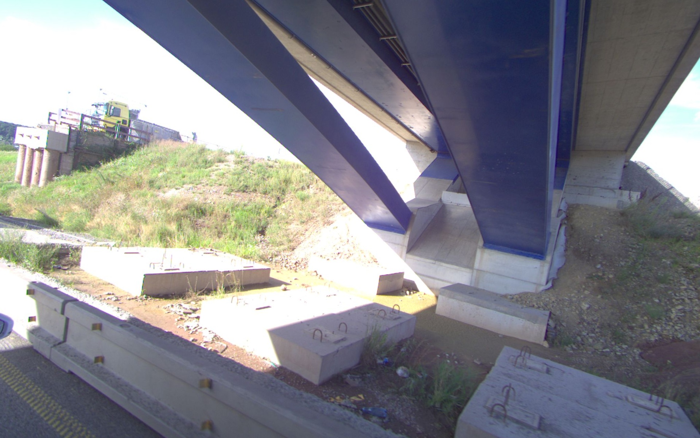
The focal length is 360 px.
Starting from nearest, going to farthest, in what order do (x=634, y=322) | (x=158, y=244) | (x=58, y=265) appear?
(x=58, y=265) < (x=634, y=322) < (x=158, y=244)

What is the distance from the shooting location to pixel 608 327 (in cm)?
1034

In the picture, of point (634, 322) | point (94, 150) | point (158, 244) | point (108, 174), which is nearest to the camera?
point (634, 322)

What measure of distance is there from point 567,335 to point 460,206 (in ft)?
27.6

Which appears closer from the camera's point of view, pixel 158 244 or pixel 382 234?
pixel 158 244

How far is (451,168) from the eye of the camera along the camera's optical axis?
20.5 meters

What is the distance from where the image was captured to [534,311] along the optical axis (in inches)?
398

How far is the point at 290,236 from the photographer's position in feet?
55.1

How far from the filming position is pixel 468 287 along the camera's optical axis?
487 inches

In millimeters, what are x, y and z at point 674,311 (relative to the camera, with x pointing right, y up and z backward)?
(9304, -2284, -10358)

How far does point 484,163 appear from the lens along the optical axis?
8034mm

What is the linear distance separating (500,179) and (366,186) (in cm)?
445

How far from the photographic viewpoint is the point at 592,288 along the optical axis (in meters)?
11.7

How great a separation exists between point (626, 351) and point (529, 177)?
5458 millimetres

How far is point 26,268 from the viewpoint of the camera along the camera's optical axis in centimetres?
739

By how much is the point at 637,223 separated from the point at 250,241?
1579cm

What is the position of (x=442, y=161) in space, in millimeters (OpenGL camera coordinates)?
(5421, 3845, -21446)

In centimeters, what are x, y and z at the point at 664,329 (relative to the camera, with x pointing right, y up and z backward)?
(870, -269, -1001)

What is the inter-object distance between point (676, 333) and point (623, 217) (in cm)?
662

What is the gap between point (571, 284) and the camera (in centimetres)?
1207

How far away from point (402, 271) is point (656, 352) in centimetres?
773

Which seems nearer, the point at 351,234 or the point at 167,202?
the point at 351,234

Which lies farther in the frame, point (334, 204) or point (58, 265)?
point (334, 204)
